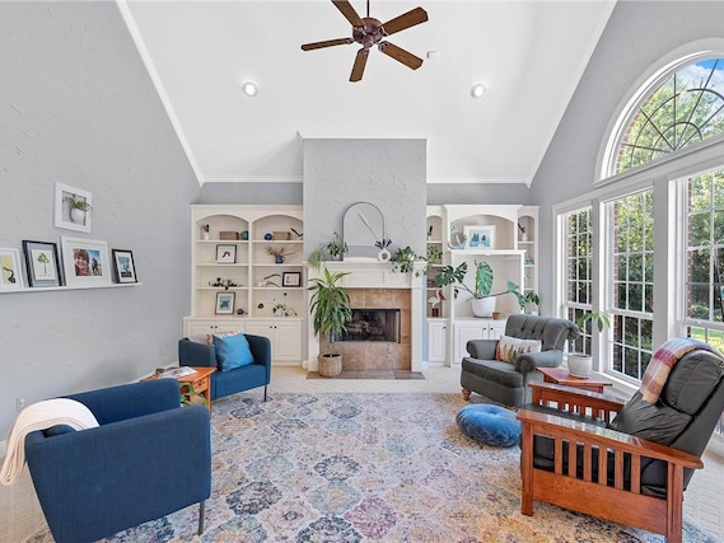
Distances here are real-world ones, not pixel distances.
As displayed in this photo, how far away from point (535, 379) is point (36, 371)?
429 centimetres

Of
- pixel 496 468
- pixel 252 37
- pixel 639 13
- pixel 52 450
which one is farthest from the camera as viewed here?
pixel 252 37

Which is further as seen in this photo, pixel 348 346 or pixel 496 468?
pixel 348 346

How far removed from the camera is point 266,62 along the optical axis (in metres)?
4.11

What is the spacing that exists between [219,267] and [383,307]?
268 centimetres

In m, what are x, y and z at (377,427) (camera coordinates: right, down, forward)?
(0.13, 1.36, 3.02)

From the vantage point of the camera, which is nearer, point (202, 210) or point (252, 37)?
point (252, 37)

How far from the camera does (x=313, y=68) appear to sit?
13.6 ft

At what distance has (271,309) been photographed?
18.0 feet

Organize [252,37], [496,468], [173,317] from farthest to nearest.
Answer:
[173,317] → [252,37] → [496,468]

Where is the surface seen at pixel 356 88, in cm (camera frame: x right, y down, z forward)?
(-6, -229, 432)

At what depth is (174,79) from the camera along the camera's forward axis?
168 inches

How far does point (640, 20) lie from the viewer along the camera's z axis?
319cm

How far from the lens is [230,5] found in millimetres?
3640

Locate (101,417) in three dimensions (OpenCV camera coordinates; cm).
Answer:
(-154, 86, 206)

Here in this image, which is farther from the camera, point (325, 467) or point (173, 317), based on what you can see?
point (173, 317)

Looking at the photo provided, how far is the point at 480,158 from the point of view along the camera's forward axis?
16.7ft

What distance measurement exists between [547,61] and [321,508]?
491 cm

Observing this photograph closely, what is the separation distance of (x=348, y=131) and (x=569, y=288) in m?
3.64

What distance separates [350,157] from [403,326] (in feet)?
8.13

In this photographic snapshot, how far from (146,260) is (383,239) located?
2976 mm

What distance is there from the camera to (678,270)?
9.74 feet

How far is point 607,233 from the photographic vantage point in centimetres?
380
